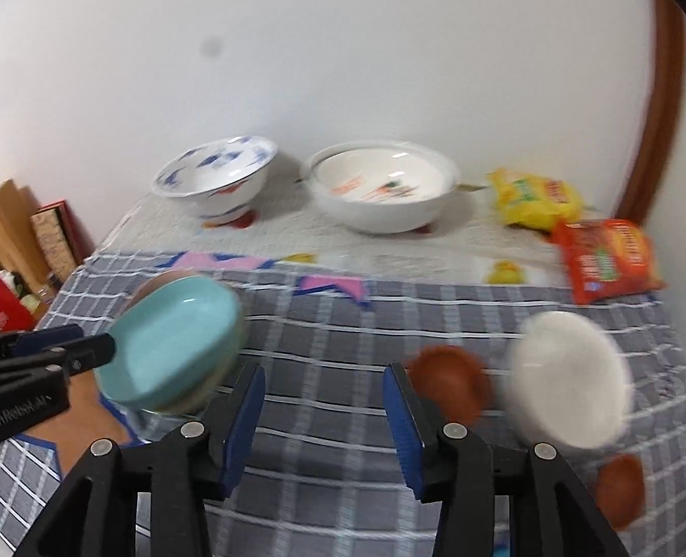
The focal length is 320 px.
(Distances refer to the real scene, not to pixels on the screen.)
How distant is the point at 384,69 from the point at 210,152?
0.307m

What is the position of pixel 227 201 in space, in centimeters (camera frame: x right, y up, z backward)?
(-14.6, 10.0, -37.6)

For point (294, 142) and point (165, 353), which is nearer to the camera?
point (165, 353)

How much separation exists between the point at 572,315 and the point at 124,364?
0.421m

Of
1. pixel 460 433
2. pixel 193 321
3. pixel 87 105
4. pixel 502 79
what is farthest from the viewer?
pixel 87 105

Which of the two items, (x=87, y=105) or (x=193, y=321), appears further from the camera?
(x=87, y=105)

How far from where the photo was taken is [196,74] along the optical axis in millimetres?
393

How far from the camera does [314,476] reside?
0.631 feet

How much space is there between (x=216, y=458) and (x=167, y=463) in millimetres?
13

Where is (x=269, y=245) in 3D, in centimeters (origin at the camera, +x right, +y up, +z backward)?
(-9.2, 4.3, -38.8)

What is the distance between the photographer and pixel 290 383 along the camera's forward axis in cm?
25.3

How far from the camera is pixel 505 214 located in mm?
401

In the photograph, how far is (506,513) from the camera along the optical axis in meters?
0.165

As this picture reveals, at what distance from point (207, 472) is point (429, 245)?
14.05 inches

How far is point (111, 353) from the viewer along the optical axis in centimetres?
14.9

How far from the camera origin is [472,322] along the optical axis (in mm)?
292

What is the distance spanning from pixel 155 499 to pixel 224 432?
28mm

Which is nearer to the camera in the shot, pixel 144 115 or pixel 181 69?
pixel 181 69

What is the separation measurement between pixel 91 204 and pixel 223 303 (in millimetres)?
599

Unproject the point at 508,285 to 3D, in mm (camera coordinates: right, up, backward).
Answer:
(188, -6, -324)

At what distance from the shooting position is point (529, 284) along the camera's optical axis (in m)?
0.323

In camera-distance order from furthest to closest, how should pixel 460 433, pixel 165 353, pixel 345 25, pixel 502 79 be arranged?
pixel 502 79, pixel 345 25, pixel 165 353, pixel 460 433

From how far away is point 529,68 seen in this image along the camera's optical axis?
34.6 cm
